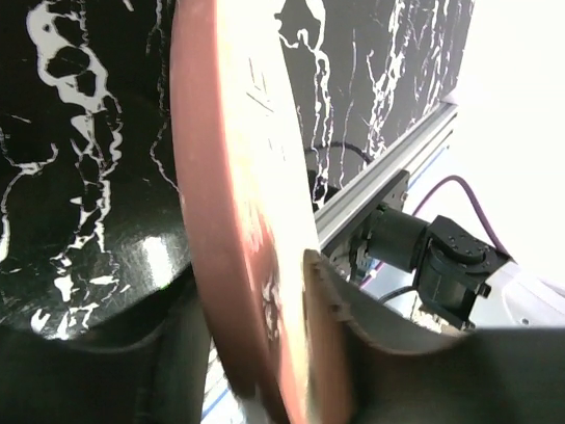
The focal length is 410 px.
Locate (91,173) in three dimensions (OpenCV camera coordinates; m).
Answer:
(-0.084, -0.017, 0.174)

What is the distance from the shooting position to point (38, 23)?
0.449ft

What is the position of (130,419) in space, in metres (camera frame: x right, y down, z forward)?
(-0.023, 0.032, 0.061)

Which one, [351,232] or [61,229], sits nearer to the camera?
[61,229]

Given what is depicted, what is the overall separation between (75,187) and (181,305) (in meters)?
0.109

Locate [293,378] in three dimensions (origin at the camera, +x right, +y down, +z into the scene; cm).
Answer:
(0.3, 4.7, 11.5)

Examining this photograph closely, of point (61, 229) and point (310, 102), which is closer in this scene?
point (61, 229)

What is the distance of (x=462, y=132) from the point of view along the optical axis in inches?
26.25

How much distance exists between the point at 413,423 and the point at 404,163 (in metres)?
0.506

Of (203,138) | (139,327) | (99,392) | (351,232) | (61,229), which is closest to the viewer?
(99,392)

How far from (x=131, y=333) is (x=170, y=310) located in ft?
0.055

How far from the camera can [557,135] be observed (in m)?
0.590

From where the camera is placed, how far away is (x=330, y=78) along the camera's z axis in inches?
12.23

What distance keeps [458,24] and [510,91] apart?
0.144m

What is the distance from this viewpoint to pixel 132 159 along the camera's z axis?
7.45 inches

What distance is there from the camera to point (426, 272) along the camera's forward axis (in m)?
0.427

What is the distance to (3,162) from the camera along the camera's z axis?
143mm

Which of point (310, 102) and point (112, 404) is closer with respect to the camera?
point (112, 404)

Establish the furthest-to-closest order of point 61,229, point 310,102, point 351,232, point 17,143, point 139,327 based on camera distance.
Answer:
point 351,232
point 310,102
point 61,229
point 17,143
point 139,327

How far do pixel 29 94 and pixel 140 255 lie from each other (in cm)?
10.0

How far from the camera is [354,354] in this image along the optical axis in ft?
0.247

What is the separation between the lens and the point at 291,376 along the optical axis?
11.8cm

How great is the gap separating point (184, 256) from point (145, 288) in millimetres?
30
